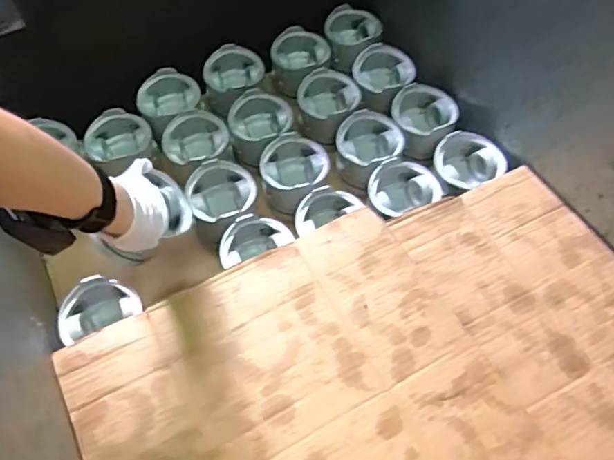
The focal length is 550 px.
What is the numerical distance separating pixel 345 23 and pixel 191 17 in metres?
0.280

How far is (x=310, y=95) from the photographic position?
37.50 inches

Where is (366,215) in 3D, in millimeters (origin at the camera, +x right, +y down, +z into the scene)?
(82, -21, 764)

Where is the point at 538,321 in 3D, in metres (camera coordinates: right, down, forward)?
(0.284, 0.112, 0.670)

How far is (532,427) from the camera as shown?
0.603 metres

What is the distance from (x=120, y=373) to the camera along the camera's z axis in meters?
0.643

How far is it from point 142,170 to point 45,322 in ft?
0.737

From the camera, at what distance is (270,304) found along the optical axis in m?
0.685

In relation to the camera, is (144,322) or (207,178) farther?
(207,178)

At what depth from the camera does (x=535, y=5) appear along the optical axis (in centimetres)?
68.0

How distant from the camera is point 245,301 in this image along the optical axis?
0.691 meters

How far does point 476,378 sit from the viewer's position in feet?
2.065

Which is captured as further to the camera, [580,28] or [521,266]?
[521,266]

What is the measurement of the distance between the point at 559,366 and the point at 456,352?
11.9cm

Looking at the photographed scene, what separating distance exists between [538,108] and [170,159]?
1.763 feet

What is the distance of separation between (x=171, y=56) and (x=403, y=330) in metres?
0.669

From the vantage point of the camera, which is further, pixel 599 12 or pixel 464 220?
pixel 464 220

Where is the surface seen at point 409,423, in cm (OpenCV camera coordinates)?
(11.4, 21.4, 60.7)

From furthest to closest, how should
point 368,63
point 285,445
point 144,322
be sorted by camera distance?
point 368,63 > point 144,322 > point 285,445

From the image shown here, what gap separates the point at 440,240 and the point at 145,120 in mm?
497

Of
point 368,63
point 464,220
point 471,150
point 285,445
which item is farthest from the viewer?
point 368,63

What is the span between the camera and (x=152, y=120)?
87.6cm

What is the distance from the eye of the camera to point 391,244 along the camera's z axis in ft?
2.402
